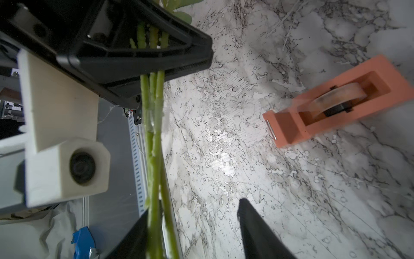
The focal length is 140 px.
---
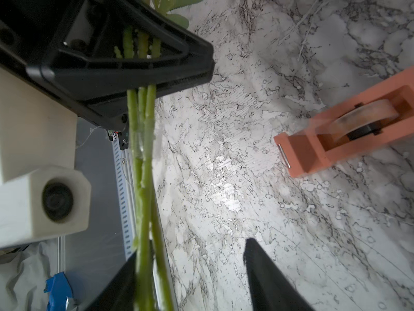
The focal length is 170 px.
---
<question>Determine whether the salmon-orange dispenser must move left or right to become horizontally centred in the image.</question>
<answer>left</answer>
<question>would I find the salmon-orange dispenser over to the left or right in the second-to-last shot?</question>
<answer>right</answer>
